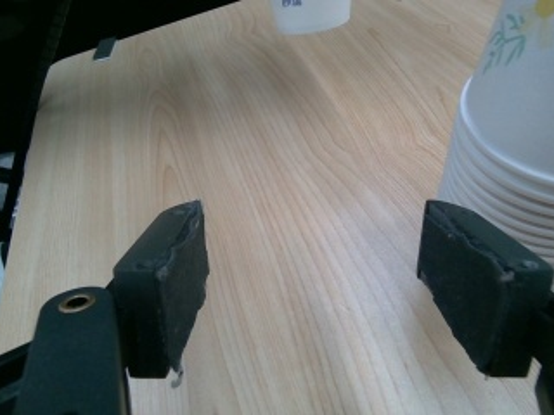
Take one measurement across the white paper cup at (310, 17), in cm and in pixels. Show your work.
Physical size ≈ 5.0 cm
Opposite edges: (276, 17), (348, 17)
Size in the image = 348 − 276 = 72 px
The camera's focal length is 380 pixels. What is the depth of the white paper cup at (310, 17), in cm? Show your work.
Depth = focal length × physical size / size in the image = 380 × 5.0 / 72 = 26.4 cm
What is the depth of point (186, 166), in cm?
29.5
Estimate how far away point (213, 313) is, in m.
0.21
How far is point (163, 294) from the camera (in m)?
0.07
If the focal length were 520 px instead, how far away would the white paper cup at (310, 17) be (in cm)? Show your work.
Depth = focal length × physical size / size in the image = 520 × 5.0 / 72 = 36.1 cm
